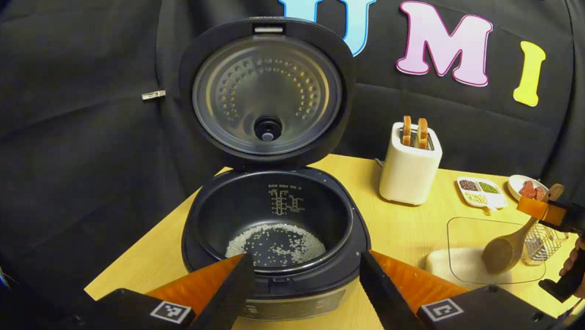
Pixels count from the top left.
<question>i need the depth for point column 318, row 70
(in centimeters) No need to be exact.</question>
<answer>about 28 cm</answer>
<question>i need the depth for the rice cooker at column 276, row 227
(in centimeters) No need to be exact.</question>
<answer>about 41 cm</answer>
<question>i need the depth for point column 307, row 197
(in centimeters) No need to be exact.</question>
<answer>about 39 cm</answer>
